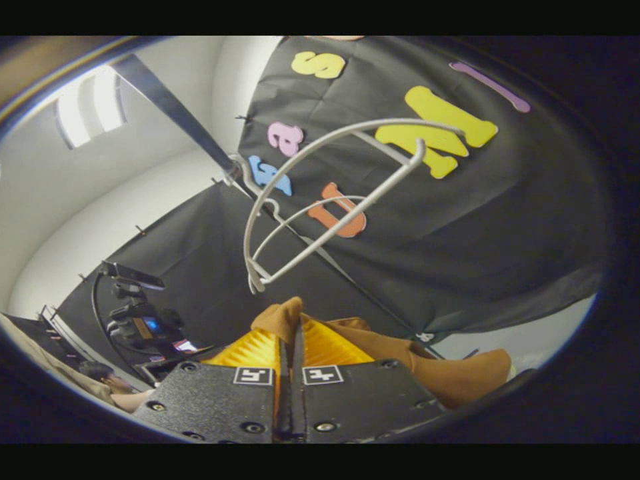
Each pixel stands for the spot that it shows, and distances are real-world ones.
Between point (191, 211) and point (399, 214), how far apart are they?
1.290 metres

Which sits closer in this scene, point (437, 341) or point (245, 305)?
point (437, 341)

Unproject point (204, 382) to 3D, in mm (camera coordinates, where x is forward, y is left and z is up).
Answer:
(45, 40, -60)

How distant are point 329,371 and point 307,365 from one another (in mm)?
15

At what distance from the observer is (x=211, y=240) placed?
121.6 cm

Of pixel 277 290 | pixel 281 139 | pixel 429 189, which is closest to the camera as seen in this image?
pixel 429 189

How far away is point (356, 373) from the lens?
0.062 metres

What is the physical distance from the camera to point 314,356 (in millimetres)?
82

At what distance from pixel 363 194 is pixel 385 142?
30.2cm

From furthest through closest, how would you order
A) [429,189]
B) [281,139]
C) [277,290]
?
[277,290] > [281,139] > [429,189]

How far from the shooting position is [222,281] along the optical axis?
128.0 cm

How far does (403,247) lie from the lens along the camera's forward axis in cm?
87.7

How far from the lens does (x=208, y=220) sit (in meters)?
1.171

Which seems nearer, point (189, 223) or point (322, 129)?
point (322, 129)

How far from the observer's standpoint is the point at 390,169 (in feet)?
2.191

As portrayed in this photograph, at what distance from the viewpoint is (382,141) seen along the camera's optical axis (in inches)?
23.49

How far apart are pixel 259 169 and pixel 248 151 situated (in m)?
0.158

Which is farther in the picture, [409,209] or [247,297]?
[247,297]

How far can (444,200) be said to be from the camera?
1.958 ft

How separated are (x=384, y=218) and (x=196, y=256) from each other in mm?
1273

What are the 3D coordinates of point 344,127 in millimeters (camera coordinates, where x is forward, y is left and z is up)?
(634, -114, 485)

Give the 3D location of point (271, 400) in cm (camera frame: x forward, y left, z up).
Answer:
(4.4, 1.3, -6.1)

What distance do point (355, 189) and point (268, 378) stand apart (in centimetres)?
86.8
